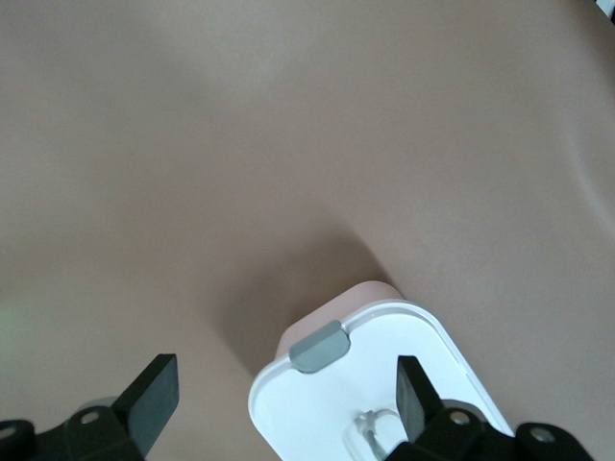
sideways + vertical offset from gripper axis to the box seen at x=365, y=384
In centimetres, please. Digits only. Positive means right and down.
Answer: [6.9, 12.0]
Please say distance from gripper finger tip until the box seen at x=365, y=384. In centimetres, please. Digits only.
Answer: 26.7
